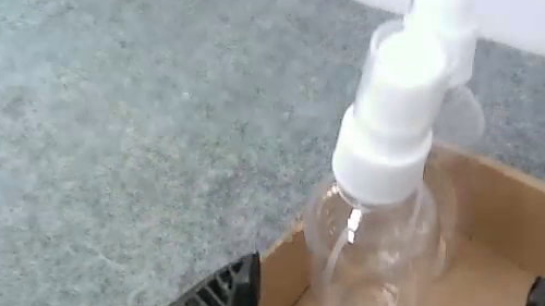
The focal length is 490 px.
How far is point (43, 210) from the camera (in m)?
0.266
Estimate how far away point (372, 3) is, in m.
0.370
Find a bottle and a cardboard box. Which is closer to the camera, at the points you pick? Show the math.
Bottle: pixel (370, 217), depth ≈ 14.0 cm
Cardboard box: pixel (524, 230), depth ≈ 21.3 cm
Compare the depths: 14.0 < 21.3
Closer: bottle
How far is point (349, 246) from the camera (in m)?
0.148
